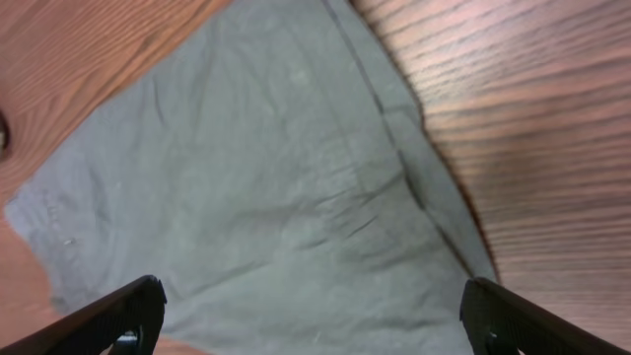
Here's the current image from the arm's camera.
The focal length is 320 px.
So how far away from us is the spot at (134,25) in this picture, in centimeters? 28.7
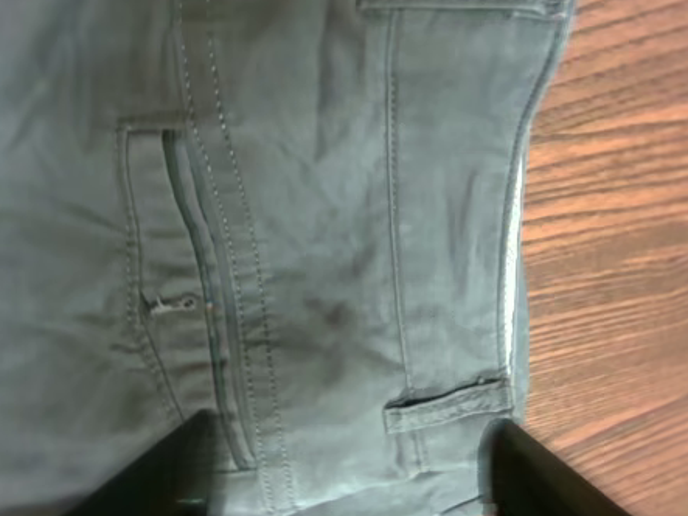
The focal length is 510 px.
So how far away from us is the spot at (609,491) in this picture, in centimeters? 29.9
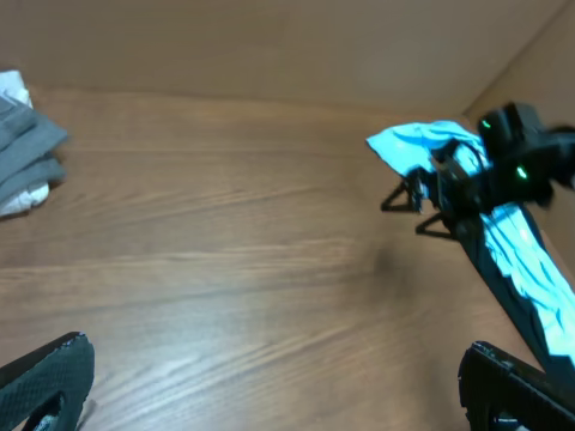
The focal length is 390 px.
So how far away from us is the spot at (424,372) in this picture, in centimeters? 65.2
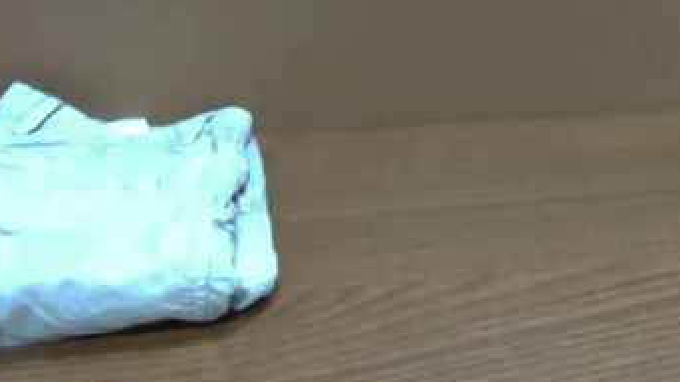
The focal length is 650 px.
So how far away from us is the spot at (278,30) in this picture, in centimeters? 57.7
